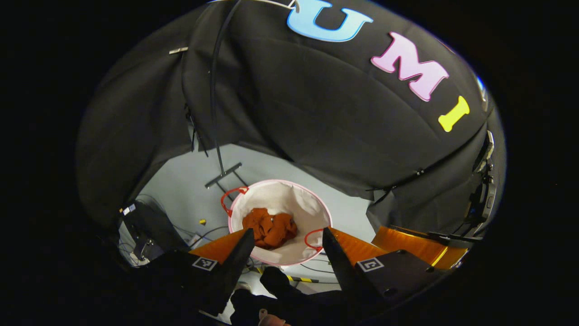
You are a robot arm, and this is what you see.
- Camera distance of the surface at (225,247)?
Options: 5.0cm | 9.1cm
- 9.1cm
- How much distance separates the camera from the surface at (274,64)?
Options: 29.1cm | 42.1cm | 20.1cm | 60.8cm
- 29.1cm
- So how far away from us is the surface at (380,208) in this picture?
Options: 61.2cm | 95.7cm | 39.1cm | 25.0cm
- 61.2cm
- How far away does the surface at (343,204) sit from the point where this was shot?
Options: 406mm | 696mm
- 696mm
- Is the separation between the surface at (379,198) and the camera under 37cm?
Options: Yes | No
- No
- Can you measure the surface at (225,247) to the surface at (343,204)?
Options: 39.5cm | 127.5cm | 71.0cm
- 71.0cm
